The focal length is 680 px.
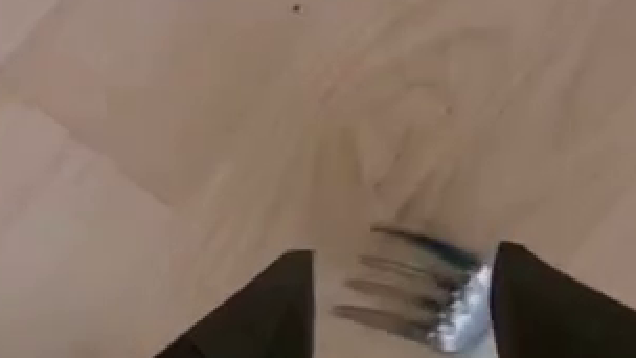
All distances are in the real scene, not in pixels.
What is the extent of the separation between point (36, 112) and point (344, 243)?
0.265ft

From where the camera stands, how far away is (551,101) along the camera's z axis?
175 mm

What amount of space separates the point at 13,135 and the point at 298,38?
71 mm

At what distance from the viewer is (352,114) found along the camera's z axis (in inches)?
6.66

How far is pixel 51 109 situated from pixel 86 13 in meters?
0.024

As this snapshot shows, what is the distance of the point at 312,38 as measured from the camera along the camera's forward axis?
16.5 centimetres

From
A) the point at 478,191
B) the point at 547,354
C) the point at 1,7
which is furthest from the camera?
the point at 478,191

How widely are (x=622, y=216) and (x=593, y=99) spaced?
0.034m

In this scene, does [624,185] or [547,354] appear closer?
[547,354]

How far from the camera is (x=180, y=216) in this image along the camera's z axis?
16.9 cm

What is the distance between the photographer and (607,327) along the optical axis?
7.6 centimetres

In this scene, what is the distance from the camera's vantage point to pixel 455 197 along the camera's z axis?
0.177 metres

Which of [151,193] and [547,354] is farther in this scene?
[151,193]

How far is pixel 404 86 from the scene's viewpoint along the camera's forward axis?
17.0cm

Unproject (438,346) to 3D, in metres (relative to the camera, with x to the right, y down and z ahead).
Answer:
(0.032, 0.045, 0.181)

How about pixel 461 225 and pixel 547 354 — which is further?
pixel 461 225

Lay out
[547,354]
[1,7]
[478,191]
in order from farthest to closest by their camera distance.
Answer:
1. [478,191]
2. [1,7]
3. [547,354]

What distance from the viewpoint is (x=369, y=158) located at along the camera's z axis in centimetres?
17.2

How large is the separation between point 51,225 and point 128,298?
1.02 inches

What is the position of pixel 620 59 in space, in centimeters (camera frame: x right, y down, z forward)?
(8.0, -3.2, 17.5)

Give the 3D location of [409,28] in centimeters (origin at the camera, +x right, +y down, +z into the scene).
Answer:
(2.3, -3.7, 16.7)

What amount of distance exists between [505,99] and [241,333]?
4.72 inches

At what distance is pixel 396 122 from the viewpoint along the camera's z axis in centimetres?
17.1
